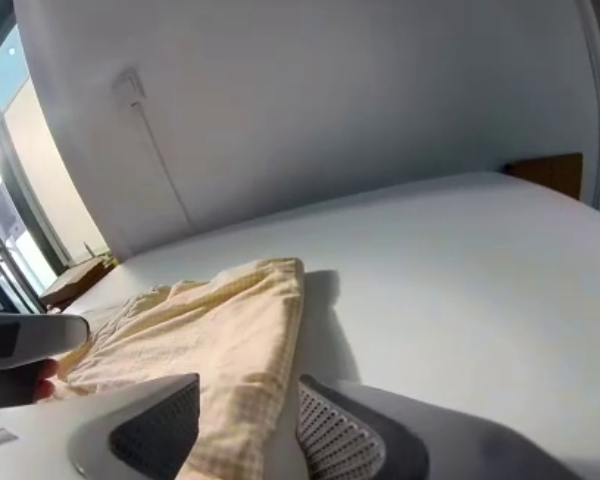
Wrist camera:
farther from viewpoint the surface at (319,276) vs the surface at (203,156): the surface at (203,156)
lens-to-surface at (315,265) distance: 0.315 metres
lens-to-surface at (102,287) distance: 0.478 metres
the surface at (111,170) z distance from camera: 0.576 metres
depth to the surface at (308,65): 0.523 metres
